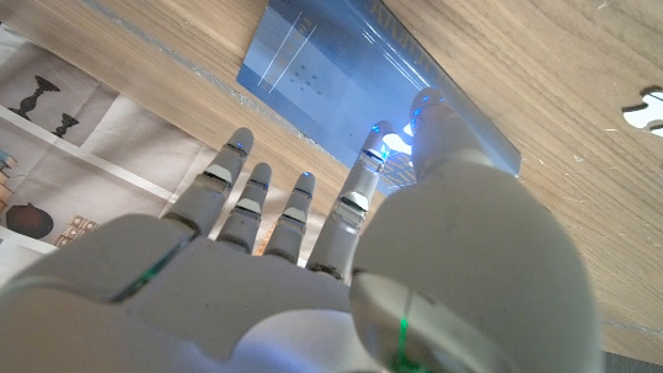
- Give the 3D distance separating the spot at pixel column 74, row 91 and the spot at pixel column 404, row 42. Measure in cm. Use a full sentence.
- The vector from the spot at pixel column 74, row 91 to the spot at pixel column 404, row 42 has a length of 64.0 centimetres.
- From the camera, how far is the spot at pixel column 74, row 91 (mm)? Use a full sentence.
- The estimated depth of the spot at pixel column 74, row 91 from the camera is 505 millimetres.
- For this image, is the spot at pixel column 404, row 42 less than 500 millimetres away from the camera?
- yep
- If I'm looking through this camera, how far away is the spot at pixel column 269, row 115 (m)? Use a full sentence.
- The z-distance from the camera to the spot at pixel column 269, row 115 is 0.368 metres.
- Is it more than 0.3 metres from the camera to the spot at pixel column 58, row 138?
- yep
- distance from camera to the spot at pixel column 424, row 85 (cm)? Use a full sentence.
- In camera coordinates, the spot at pixel column 424, row 85 has a depth of 20.4 centimetres.
